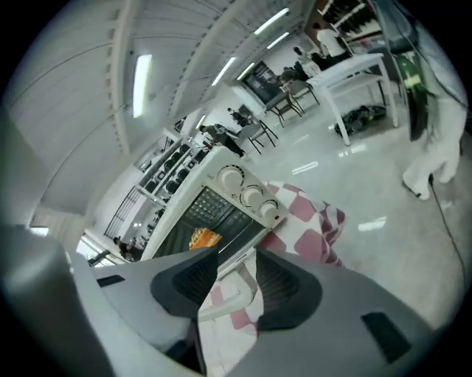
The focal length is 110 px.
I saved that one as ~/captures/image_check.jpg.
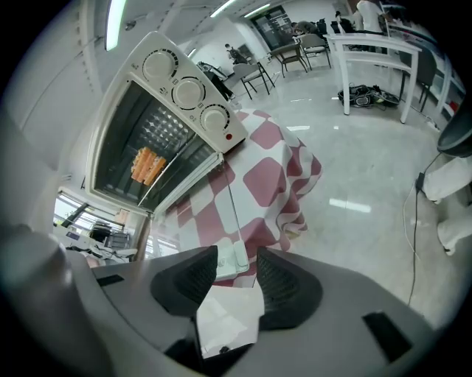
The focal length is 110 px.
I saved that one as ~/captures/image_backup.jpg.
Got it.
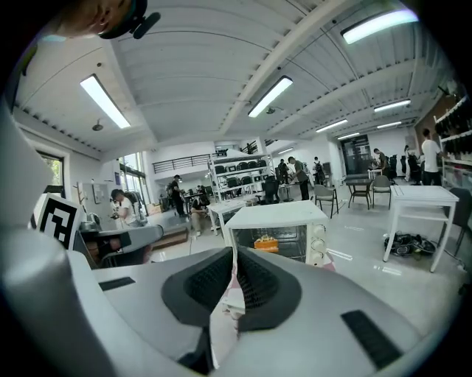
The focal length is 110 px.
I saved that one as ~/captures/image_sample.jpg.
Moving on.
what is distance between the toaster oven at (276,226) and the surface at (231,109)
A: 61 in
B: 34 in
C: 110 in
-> C: 110 in
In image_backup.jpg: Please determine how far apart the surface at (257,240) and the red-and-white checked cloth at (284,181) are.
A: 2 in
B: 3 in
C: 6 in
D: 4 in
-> D: 4 in
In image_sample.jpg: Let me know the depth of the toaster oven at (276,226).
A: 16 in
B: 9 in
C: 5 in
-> A: 16 in
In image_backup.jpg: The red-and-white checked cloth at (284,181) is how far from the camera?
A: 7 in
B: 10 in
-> A: 7 in
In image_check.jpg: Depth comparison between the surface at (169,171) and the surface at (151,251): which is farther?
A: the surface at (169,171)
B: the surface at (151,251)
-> A: the surface at (169,171)
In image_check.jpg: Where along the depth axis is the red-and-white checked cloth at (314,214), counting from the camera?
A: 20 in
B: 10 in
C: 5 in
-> B: 10 in
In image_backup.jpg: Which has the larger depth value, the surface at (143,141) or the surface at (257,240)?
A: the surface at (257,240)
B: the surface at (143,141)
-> B: the surface at (143,141)
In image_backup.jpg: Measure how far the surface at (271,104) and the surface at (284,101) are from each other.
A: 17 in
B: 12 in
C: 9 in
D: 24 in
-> C: 9 in
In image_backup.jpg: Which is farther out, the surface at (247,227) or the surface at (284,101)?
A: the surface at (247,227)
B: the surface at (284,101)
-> B: the surface at (284,101)
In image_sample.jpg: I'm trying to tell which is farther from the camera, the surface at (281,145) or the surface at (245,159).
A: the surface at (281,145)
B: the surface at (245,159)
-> A: the surface at (281,145)
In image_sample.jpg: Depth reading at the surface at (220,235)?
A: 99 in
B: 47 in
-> A: 99 in
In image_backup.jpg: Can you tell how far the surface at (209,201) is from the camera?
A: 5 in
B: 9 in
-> B: 9 in
